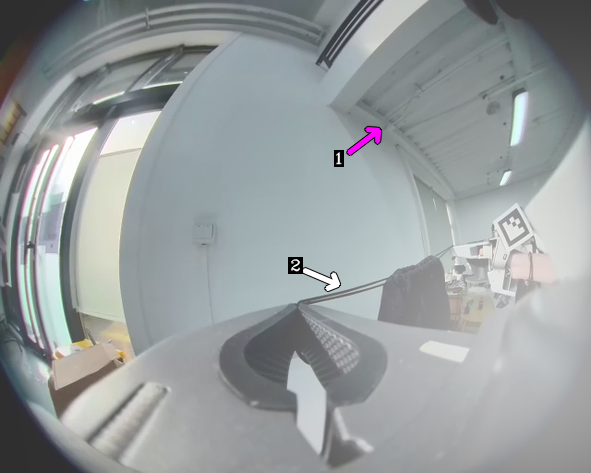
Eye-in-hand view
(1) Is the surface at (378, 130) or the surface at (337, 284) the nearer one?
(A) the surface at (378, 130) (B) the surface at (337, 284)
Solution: B
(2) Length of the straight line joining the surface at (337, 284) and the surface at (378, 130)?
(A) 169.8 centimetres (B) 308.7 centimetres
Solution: A
